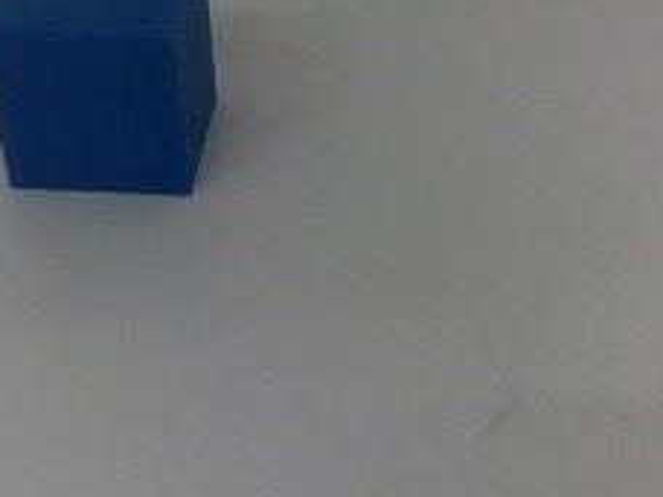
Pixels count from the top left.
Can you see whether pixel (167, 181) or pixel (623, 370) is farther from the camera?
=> pixel (167, 181)
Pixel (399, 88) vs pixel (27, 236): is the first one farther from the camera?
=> yes
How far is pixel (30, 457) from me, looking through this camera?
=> 11.6 inches
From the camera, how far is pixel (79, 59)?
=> 13.4 inches
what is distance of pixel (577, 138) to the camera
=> 15.4 inches
